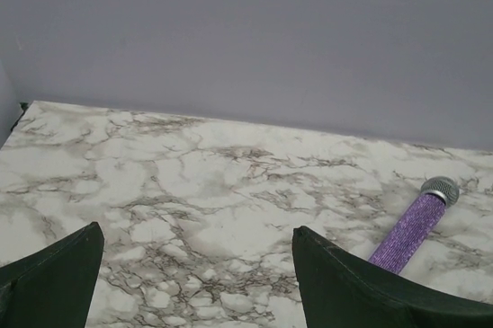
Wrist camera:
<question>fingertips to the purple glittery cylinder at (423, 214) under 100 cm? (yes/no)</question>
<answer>Yes.</answer>
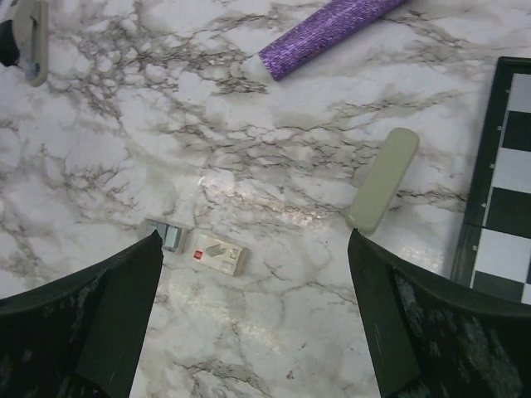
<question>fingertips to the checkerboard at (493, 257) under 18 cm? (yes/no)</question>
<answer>No.</answer>
